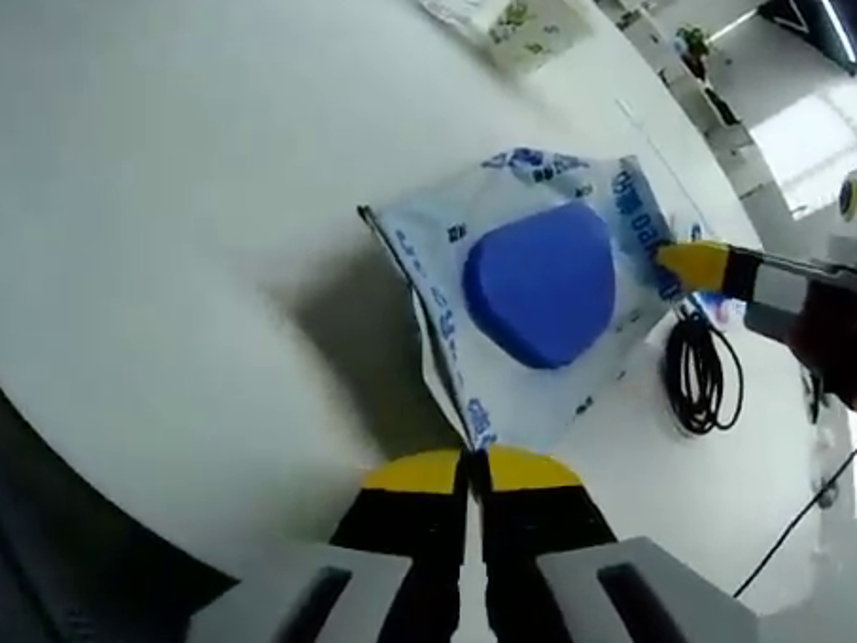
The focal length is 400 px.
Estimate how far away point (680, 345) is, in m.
0.29
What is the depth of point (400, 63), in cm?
22.0
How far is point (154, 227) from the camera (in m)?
0.10
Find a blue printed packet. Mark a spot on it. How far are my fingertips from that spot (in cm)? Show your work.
Where the fingertips would meet: at (465, 425), depth ≈ 12.4 cm
Blue printed packet: at (504, 401), depth ≈ 15.0 cm
Forward = object depth − fingertip depth = 15.0 − 12.4 = 2.6 cm
Right of the fingertips ≈ 1.4 cm
Down from the fingertips ≈ 0.0 cm
Straight-line distance = √(forward² + right² + down²) = √(2.6² + 1.4² + 0.0²) = 3.0 cm
